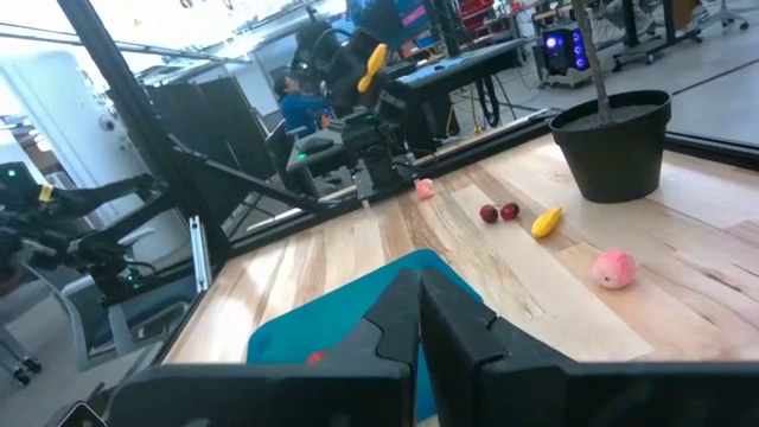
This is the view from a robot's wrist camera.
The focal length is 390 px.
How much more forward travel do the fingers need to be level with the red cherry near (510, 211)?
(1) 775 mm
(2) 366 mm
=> (2) 366 mm
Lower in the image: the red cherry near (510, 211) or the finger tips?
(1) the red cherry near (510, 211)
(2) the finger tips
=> (2) the finger tips
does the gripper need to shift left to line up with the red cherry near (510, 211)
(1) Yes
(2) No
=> (2) No
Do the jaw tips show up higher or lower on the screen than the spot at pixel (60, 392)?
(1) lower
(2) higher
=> (2) higher
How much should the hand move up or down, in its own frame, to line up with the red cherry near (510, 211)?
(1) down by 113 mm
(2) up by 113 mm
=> (1) down by 113 mm
